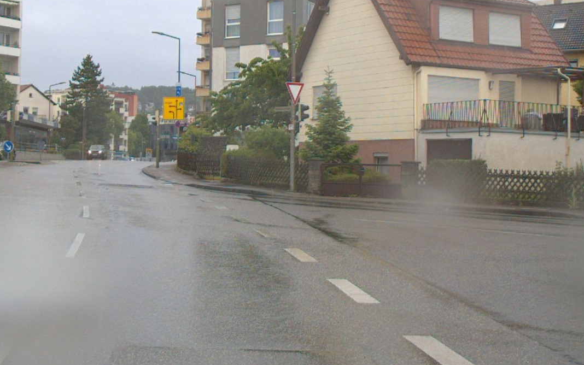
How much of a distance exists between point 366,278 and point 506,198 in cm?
1579

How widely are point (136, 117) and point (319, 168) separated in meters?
32.6

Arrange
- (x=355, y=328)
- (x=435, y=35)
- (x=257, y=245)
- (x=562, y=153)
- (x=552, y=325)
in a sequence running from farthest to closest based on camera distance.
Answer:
1. (x=435, y=35)
2. (x=562, y=153)
3. (x=257, y=245)
4. (x=552, y=325)
5. (x=355, y=328)

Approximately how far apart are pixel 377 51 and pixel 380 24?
923mm

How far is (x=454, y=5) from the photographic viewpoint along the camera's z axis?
107 ft

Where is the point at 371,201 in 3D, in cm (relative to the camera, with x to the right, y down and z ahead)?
(229, 52, 2612)

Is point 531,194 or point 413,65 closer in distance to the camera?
point 531,194

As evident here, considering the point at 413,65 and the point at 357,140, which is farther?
the point at 357,140

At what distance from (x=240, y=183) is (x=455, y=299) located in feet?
77.3

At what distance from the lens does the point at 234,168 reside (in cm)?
3347

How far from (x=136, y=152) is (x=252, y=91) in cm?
2137

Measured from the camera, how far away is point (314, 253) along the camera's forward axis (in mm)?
12646

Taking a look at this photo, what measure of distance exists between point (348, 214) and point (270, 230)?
4.05 meters

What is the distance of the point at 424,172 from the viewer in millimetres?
26966

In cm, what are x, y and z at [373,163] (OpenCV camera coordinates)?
(253, -59, 2804)

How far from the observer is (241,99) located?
3981 cm

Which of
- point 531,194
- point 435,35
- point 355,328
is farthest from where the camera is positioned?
point 435,35

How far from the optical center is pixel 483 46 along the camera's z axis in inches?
1301

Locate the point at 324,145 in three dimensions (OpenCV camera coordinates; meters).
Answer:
(1.12, -1.21, 30.47)

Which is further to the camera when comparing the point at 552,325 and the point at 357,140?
the point at 357,140

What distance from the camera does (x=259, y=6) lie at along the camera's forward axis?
2404 inches

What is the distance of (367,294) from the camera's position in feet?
31.4

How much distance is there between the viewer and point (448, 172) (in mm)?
26521
